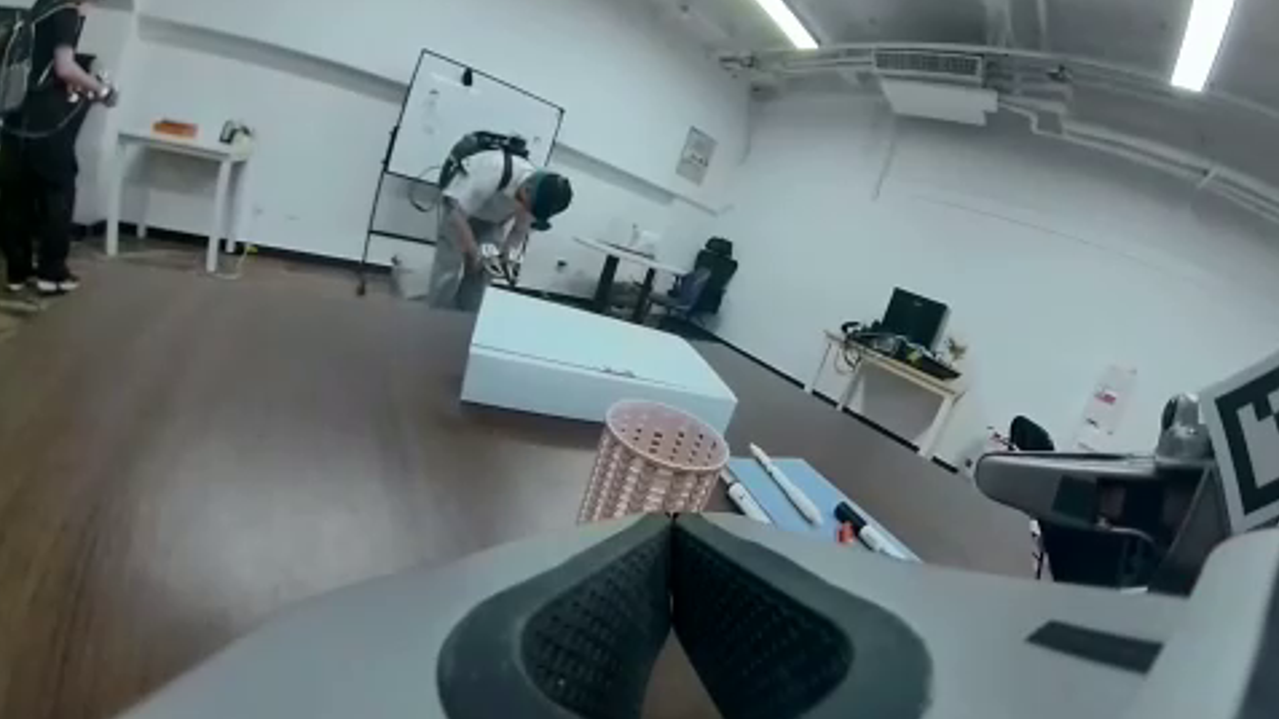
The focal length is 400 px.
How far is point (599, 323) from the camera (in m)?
0.59
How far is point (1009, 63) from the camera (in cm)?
227.9
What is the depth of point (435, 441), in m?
0.30
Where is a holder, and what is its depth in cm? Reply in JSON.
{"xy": [652, 462], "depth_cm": 22.4}
